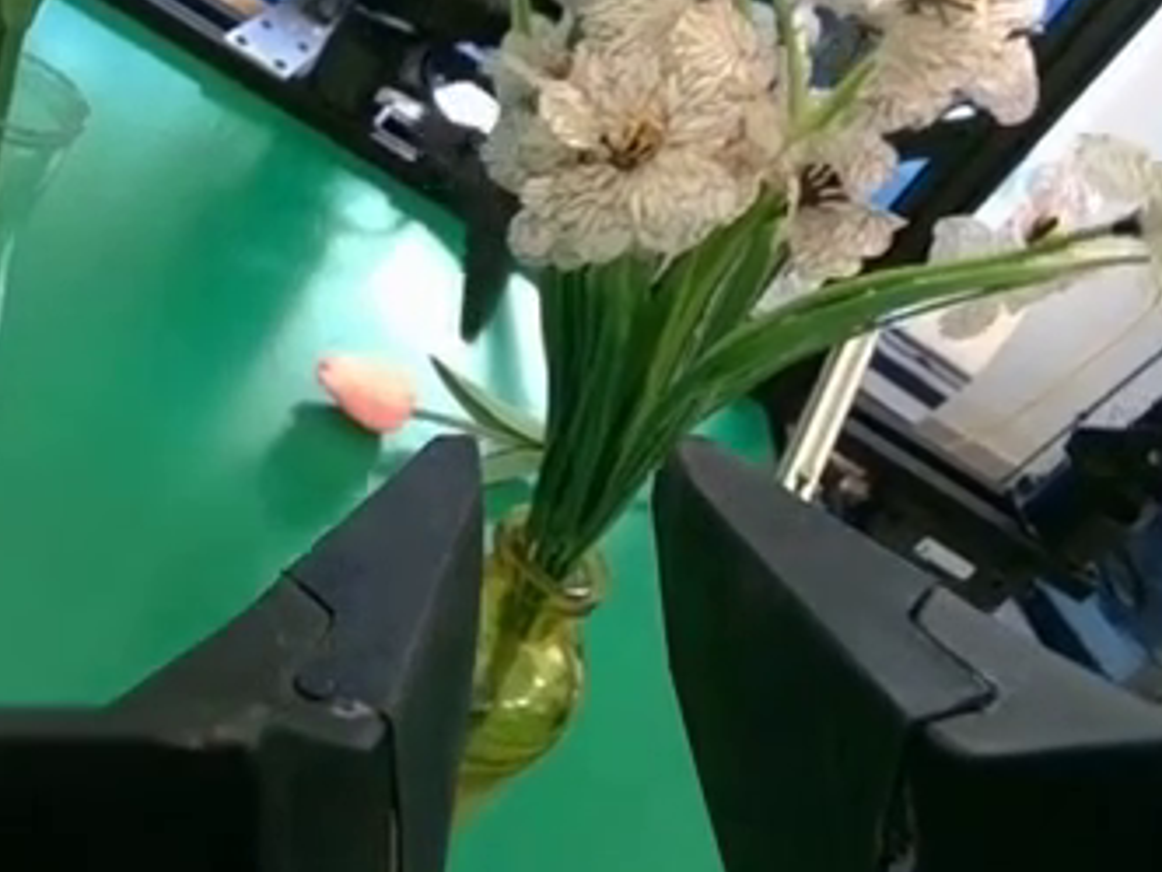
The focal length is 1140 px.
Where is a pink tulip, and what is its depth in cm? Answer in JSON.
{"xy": [362, 390], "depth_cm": 53.5}
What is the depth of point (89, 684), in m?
0.360
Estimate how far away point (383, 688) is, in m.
0.063
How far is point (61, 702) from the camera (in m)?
0.350
